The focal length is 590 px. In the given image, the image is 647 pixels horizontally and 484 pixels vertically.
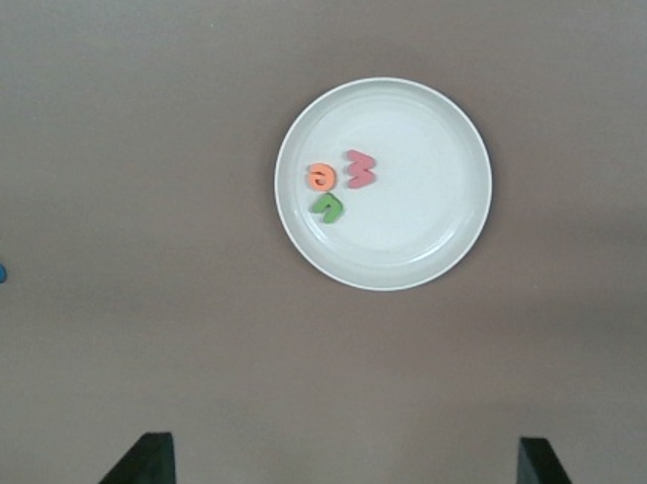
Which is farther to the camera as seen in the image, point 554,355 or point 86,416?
point 86,416

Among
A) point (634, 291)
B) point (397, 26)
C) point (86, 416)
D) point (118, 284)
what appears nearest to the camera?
point (397, 26)

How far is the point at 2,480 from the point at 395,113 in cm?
61.2

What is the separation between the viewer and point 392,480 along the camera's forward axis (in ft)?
2.13

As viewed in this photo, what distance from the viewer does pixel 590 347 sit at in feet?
1.88

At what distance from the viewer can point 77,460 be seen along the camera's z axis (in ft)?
2.27

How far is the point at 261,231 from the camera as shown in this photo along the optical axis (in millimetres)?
585

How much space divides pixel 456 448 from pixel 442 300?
176 mm

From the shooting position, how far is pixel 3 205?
2.003 feet

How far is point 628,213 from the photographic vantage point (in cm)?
53.1

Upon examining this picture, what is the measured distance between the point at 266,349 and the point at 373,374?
0.12 meters

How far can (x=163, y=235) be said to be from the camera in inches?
23.60

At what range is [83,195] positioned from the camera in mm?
597

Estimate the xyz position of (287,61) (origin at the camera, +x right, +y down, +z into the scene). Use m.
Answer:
(-0.032, -0.164, 0.534)

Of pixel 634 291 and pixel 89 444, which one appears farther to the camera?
pixel 89 444

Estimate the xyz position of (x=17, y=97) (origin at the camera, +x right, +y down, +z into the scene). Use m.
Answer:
(-0.284, -0.136, 0.576)

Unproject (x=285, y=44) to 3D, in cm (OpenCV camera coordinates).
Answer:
(-3.3, -17.8, 53.0)

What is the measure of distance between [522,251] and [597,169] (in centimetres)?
10.5

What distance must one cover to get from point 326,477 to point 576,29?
53.1 cm

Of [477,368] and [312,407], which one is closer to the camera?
[477,368]

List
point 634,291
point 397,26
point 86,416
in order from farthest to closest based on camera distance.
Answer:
point 86,416 → point 634,291 → point 397,26

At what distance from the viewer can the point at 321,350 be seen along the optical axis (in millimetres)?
614

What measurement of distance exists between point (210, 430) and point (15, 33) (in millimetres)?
438
